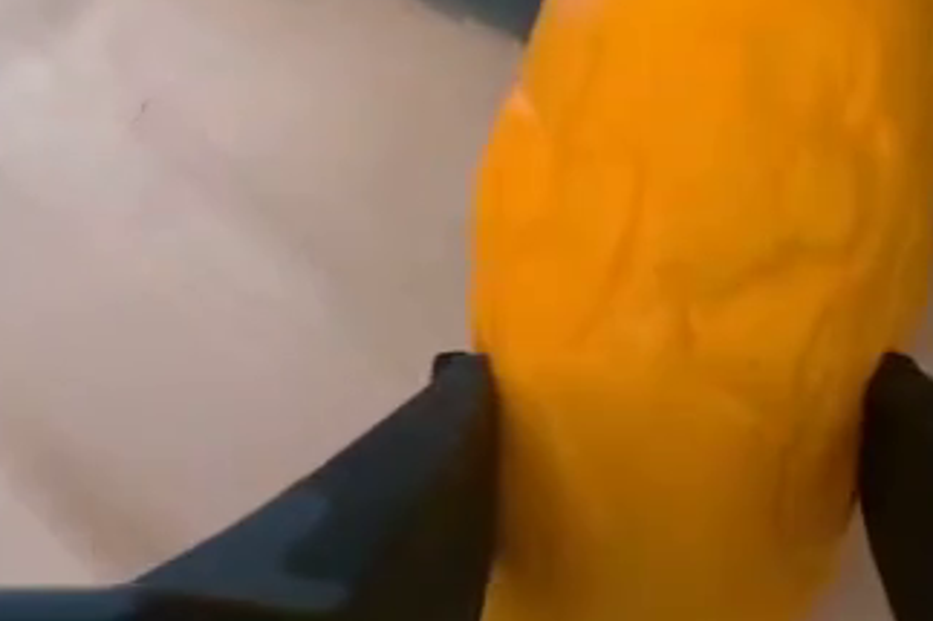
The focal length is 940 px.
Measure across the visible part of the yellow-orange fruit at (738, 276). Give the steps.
Real size ≈ 5.2 cm
Edges: (473, 245), (926, 299)
Apparent size = √((926 − 473)² + (299 − 245)²) = 456 px
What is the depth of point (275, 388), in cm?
16.7
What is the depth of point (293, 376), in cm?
16.7
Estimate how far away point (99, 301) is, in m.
0.186
